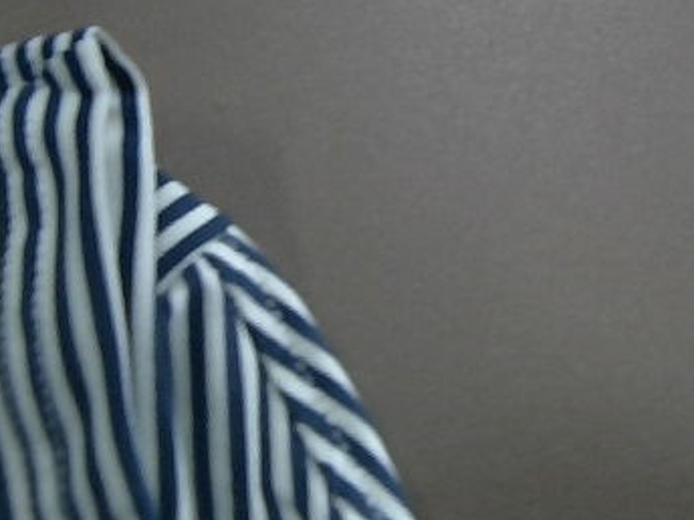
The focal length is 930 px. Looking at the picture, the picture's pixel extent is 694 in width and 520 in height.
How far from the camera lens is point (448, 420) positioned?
0.569ft

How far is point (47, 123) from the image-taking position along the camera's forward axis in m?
0.173

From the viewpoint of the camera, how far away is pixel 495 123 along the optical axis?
0.185 metres

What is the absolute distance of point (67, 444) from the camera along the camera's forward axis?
0.164 metres

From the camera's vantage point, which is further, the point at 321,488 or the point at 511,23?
the point at 511,23

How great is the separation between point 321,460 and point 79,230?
5.8 cm

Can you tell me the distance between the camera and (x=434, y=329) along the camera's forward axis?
177 millimetres

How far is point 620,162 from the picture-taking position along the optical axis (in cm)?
18.5

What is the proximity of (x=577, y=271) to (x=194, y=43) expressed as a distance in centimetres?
8.8

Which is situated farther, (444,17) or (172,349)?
(444,17)

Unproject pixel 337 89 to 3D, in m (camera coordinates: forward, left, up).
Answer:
(0.186, 0.002, 0.034)

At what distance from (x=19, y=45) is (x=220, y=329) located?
6.7 centimetres

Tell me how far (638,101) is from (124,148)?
0.102m

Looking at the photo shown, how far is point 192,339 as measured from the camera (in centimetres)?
16.7

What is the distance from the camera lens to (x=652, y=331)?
0.582ft

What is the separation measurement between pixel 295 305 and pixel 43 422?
0.148 ft

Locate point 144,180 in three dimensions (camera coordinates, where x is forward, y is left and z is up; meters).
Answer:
(0.172, 0.036, 0.014)

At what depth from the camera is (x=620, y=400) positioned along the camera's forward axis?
0.175 metres

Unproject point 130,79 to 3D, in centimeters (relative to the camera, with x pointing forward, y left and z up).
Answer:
(17.9, 4.0, 3.4)

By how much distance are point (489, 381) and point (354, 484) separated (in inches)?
1.21
